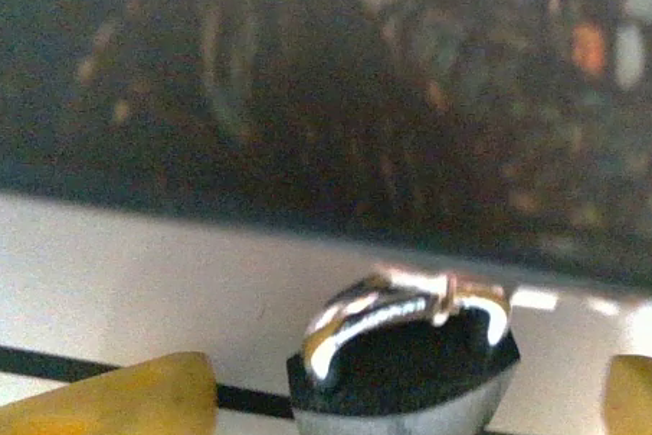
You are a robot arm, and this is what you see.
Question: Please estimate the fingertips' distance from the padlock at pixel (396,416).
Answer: 0.013 m.

